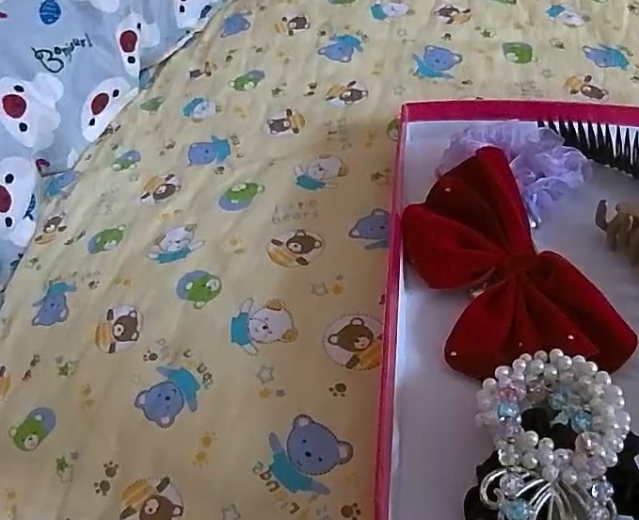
Question: In this image, is the spot at pixel [441, 328] over 20 centimetres away from the camera? True or false?
Answer: true

Question: In this image, is the spot at pixel [411, 381] over 60 centimetres away from the camera? True or false?
Answer: false

Question: In this image, is the spot at pixel [585, 365] over 10 centimetres away from the camera? True or false?
Answer: true

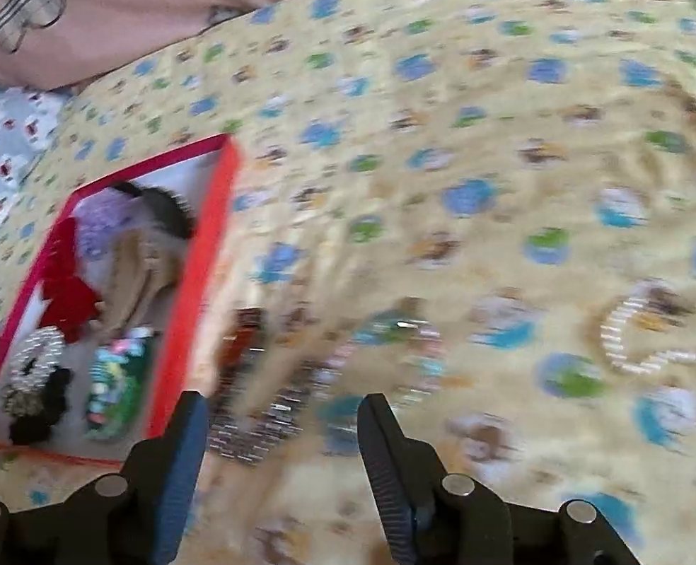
Question: In this image, is the spot at pixel [90, 553] over 11 centimetres away from the camera? True or false?
Answer: false

Question: In this image, is the spot at pixel [543, 310] over 33 centimetres away from the camera? True or false?
Answer: false

Question: In this image, is the spot at pixel [378, 249] over 20 centimetres away from the camera? True or false?
Answer: true

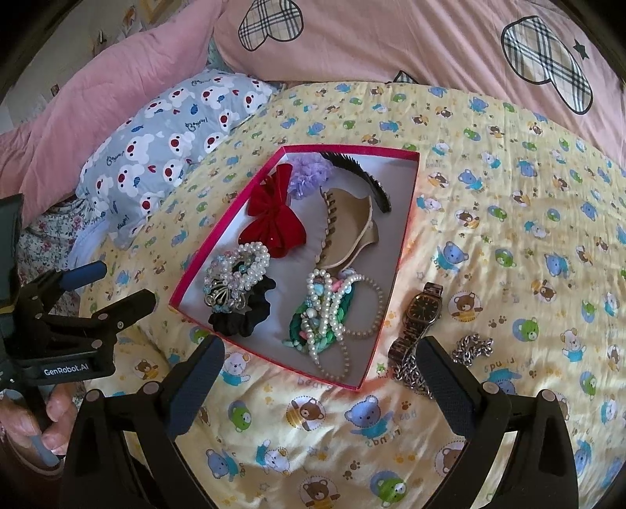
Question: In this image, is the spot at pixel [257, 235] over 50 centimetres away from the camera? True or false?
Answer: false

Question: In this image, is the spot at pixel [347, 152] over 40 centimetres away from the camera? True or false?
Answer: false

Question: In this image, is the spot at pixel [435, 453] over 23 centimetres away from the camera? True or false?
Answer: false

